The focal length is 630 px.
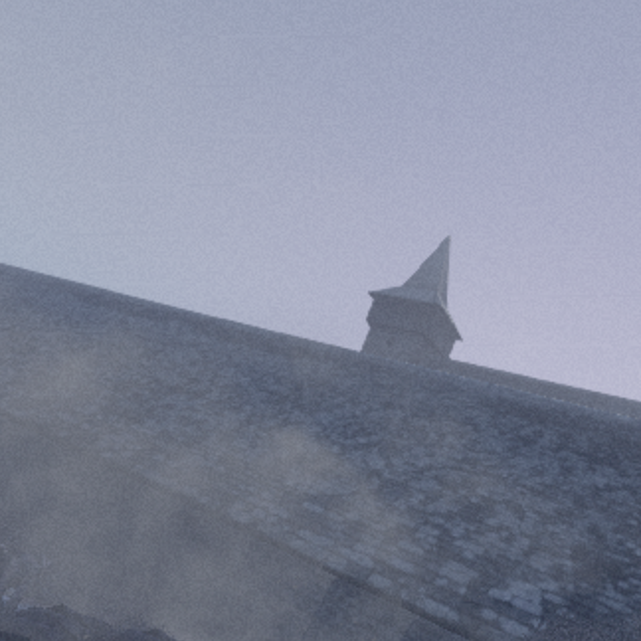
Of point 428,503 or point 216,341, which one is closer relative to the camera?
point 428,503

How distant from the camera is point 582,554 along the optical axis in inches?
476

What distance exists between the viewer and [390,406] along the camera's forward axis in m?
18.4

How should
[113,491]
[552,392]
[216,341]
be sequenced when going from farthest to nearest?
[552,392], [216,341], [113,491]

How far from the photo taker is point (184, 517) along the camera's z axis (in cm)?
1458

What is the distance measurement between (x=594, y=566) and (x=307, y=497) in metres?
6.31

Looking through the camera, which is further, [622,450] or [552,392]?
[552,392]

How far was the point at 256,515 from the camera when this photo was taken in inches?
544

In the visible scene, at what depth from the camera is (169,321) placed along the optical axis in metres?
26.5

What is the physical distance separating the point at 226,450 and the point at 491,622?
328 inches

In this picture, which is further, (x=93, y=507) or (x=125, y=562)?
(x=93, y=507)

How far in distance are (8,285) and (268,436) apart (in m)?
20.4

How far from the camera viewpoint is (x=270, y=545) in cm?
1325

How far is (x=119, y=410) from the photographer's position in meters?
18.9

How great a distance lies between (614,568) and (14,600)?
11.4 meters

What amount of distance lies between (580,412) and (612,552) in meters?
5.92

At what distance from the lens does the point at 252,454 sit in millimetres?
16219

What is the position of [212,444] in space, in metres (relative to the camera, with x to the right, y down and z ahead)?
(-2.92, 3.40, 16.78)

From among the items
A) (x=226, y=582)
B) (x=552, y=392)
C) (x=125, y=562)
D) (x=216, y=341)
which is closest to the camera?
(x=226, y=582)

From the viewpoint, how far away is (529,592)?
442 inches

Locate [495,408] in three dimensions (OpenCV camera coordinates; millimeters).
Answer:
(5020, 2602, 17978)

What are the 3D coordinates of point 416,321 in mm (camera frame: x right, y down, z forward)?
(5090, 284, 34172)

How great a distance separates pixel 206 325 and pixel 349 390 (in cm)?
834
